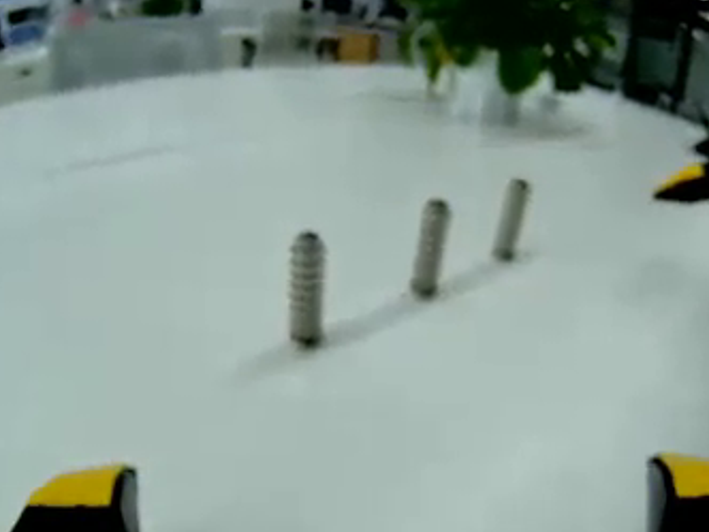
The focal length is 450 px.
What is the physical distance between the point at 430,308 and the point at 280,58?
3.222 meters

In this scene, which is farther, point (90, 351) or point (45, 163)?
point (45, 163)

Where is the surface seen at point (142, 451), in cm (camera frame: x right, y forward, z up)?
(-8.6, 15.7, -7.4)

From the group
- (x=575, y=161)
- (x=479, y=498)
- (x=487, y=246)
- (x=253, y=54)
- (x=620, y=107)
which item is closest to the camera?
(x=479, y=498)

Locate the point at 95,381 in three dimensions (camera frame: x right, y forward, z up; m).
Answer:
(-0.123, 0.185, -0.054)

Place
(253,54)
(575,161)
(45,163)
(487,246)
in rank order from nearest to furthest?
(487,246), (45,163), (575,161), (253,54)

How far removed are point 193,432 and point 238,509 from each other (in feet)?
0.134

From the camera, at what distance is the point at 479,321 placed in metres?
0.246

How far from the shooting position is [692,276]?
1.007 feet

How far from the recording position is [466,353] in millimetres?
223

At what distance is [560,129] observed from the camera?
0.740m

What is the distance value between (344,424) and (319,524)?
4.9 centimetres

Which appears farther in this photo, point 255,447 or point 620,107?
point 620,107

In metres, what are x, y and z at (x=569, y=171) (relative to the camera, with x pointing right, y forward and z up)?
(0.268, 0.515, 0.118)

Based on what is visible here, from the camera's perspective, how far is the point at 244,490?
0.490ft

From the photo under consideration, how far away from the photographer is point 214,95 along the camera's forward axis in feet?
2.457

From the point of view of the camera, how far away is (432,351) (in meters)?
0.224

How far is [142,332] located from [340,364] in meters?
0.106

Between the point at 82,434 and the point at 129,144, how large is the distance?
42.2 cm

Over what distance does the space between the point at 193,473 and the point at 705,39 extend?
595.5cm

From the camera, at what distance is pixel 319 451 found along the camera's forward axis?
168mm

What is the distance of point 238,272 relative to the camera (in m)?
0.273

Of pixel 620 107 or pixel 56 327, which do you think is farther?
pixel 620 107
